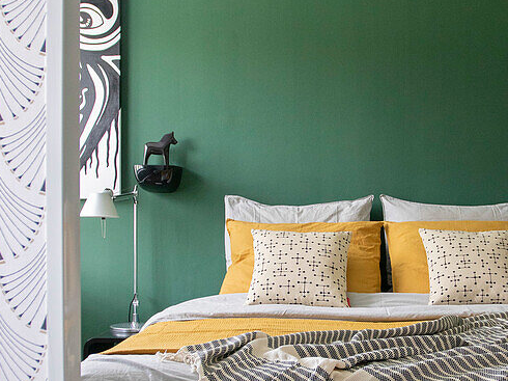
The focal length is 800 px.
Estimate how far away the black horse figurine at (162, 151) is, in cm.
416.4
